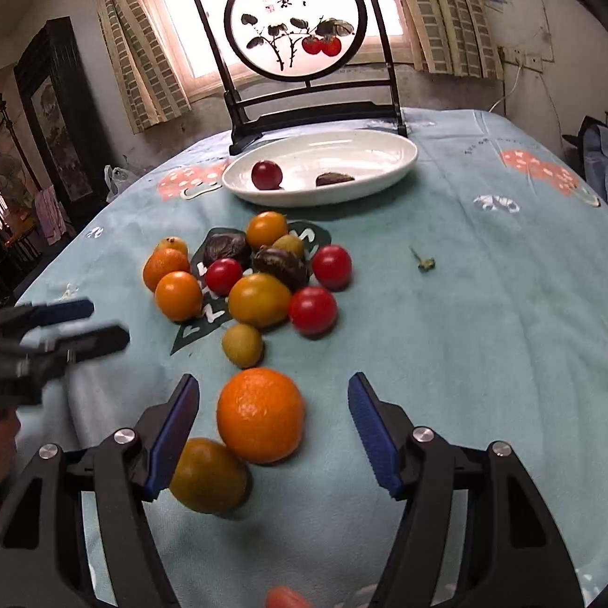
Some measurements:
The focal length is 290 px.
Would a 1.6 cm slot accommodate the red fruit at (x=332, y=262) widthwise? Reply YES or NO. NO
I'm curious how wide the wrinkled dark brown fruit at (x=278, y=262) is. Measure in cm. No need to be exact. It's about 2 cm across.
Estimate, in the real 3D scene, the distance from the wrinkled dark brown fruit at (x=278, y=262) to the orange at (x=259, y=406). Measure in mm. I get 101 mm.
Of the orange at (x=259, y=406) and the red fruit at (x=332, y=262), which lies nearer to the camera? The orange is closest.
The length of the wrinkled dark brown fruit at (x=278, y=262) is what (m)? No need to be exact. Around 0.04 m long.
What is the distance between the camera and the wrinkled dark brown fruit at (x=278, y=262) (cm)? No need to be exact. Somewhere near 19 cm.
